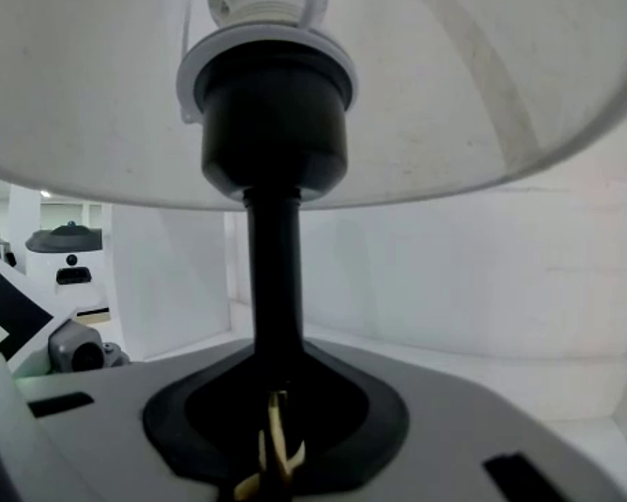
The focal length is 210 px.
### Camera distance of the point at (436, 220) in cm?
25 centimeters.

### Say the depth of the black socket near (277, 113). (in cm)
7 centimeters.

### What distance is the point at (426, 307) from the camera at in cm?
26 centimeters.

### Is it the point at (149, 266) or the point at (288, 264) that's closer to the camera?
The point at (288, 264).

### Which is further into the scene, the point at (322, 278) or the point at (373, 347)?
The point at (322, 278).

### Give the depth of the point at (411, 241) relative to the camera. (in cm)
27 centimeters.

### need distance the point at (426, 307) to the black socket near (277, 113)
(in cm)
28 centimeters.

